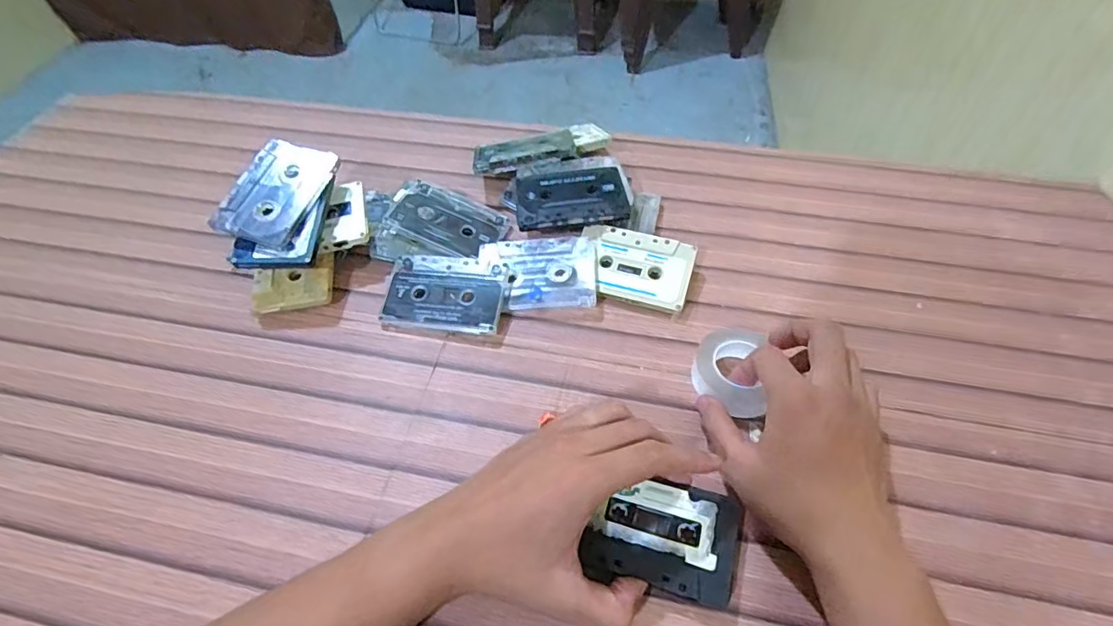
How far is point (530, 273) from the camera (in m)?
0.45
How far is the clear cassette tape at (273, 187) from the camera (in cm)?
45.1
